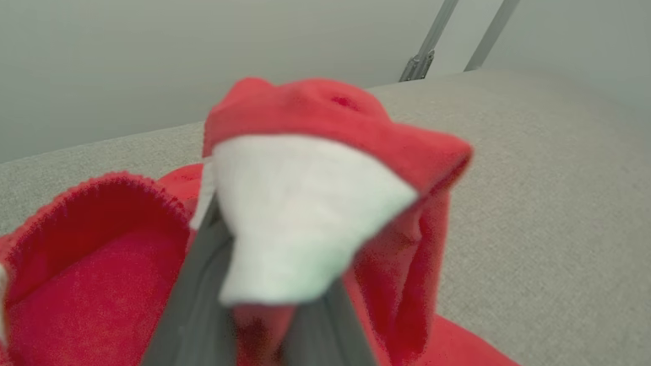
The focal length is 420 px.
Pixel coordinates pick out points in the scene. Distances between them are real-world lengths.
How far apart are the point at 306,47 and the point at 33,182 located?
60.8cm

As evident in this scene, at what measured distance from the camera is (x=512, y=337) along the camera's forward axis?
26.3 centimetres

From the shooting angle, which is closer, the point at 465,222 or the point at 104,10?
the point at 465,222

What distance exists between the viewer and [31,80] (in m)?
0.452

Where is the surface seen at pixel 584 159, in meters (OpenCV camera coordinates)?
(0.290, -0.028, 0.504)

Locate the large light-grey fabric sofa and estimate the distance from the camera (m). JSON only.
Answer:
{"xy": [570, 178], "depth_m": 0.452}

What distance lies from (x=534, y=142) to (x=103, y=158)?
45.5cm

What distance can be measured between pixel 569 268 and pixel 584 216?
90mm

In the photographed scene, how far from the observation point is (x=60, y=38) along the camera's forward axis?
442 millimetres

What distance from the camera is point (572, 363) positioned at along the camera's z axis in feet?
0.868

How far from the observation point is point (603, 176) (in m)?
0.486

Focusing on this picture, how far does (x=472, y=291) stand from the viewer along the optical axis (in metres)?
0.281

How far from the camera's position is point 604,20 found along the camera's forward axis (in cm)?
84.8

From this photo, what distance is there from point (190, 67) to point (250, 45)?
0.116m

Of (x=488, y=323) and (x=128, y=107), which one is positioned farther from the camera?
(x=128, y=107)

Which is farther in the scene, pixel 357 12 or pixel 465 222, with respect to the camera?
pixel 357 12

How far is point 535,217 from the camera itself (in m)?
0.373

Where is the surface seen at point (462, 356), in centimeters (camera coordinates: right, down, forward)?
(6.1, 7.9, 20.6)
